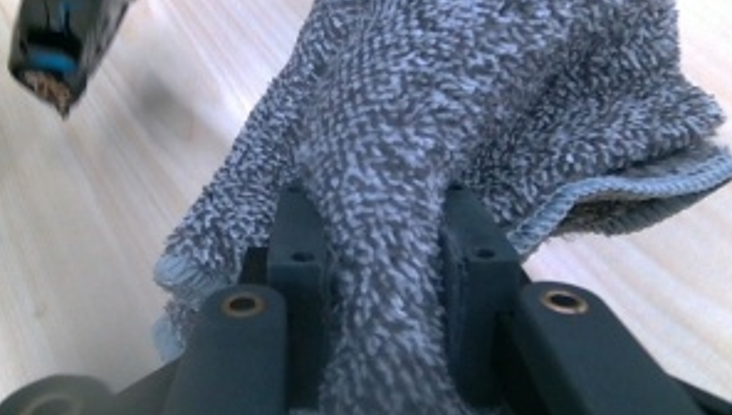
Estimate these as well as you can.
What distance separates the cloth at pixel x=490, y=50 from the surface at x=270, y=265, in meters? Best guess: 0.048 m.
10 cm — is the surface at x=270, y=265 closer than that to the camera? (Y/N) Y
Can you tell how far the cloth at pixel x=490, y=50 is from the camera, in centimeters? Close to 8.5 cm.
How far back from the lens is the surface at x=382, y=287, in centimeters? It's roughly 7.6 cm from the lens.
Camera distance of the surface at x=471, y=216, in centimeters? Somewhere near 8.4 cm.
